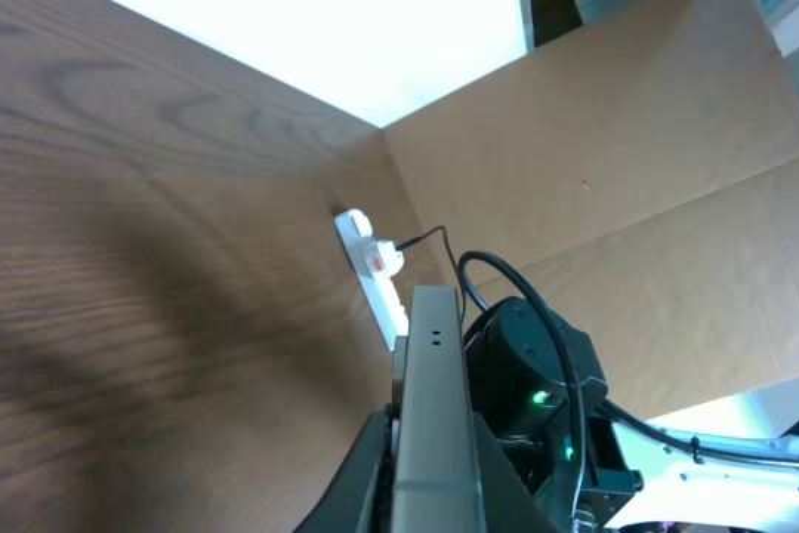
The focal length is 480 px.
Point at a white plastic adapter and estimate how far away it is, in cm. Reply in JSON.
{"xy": [376, 259], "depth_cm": 65.2}
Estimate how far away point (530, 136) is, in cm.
101.3
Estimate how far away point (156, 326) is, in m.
0.332
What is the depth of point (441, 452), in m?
0.075
